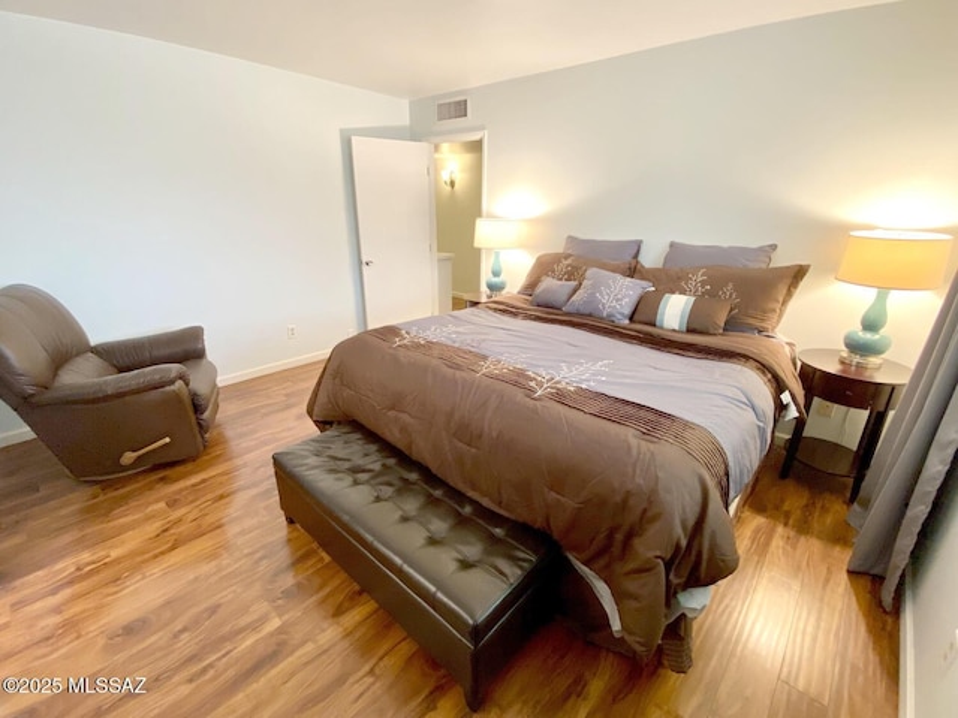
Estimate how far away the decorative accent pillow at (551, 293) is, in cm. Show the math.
Edges: (534, 290), (572, 296)
True span ~ 25.6 cm
Span in the image = sqrt((572 - 534)**2 + (296 - 290)**2) = 38 px
Focal length ~ 410 px
Depth = focal length * true span / span in the image = 410 * 25.6 / 38 = 276.2 cm
